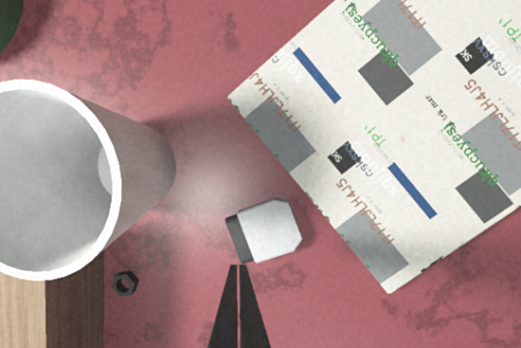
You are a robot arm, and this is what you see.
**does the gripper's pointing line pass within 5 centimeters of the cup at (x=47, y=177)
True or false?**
False.

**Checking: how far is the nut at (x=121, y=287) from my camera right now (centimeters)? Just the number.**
22.3

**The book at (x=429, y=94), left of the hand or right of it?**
right

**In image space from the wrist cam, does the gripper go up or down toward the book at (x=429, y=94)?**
up

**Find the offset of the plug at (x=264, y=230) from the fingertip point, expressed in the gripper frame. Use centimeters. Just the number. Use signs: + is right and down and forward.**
(1.4, -0.3, 3.9)

